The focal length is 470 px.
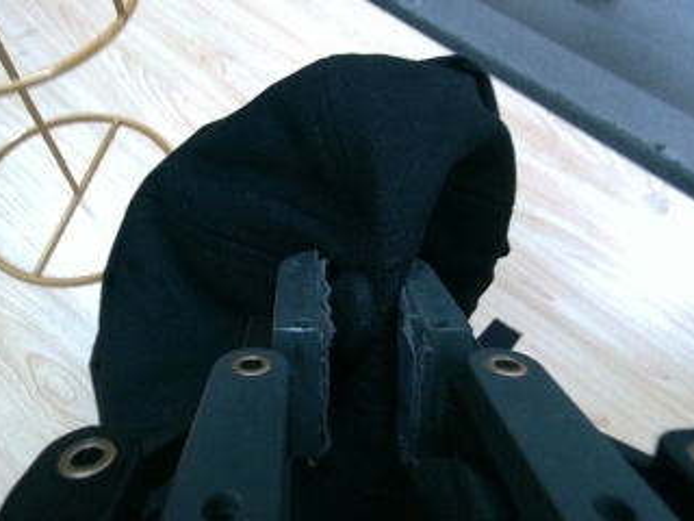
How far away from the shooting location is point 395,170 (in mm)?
106

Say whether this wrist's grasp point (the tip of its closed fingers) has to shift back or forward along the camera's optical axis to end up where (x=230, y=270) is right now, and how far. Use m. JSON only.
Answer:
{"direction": "forward", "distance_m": 0.025}

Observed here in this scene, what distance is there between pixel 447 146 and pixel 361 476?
77mm

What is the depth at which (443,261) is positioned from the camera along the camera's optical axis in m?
0.169

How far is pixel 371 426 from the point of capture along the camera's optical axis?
92mm

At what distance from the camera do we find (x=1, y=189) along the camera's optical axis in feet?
1.126

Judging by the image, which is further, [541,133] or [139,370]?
[541,133]

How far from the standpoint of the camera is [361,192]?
0.359 feet

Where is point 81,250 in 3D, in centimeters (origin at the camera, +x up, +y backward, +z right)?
(0.7, -33.3, -19.6)

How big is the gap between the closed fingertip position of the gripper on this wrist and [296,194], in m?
0.033

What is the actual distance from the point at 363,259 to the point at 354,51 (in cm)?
42.3

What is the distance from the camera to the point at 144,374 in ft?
0.465

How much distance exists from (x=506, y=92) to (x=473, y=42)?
1096 mm

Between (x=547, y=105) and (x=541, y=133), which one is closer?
(x=541, y=133)

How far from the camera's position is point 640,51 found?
1.535m

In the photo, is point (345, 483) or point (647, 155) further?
point (647, 155)

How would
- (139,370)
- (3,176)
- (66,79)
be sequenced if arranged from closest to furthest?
1. (139,370)
2. (3,176)
3. (66,79)

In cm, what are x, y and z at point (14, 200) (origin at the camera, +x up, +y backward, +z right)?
(4.6, -34.1, -25.6)

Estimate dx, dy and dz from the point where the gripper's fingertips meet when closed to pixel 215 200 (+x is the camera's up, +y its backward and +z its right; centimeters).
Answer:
(2.5, -3.2, -4.1)

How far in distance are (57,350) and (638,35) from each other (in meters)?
1.859

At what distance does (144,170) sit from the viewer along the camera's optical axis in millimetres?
371

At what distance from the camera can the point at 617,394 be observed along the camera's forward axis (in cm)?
35.6

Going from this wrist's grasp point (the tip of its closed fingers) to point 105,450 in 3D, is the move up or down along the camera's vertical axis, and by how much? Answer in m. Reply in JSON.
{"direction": "down", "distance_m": 0.017}

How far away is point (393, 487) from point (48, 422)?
0.911 ft

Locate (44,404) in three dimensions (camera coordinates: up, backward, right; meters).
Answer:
(-0.092, -0.284, -0.193)

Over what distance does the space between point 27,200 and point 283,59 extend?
0.856ft

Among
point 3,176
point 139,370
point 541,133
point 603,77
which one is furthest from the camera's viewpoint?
point 603,77
